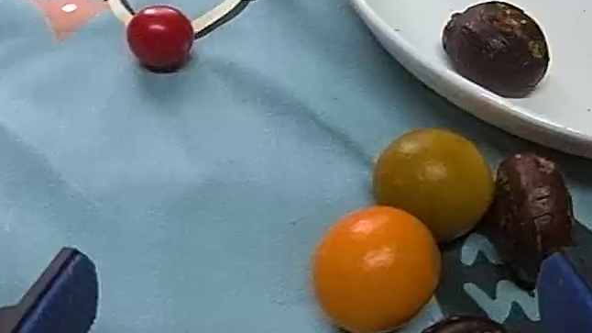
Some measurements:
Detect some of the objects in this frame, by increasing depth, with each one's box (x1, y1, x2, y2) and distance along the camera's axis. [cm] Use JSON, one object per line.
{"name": "dark brown round fruit", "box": [483, 152, 575, 287], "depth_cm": 16.1}
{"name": "dark brown round fruit", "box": [443, 1, 549, 97], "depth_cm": 22.2}
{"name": "red cherry tomato", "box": [126, 6, 194, 72], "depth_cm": 24.1}

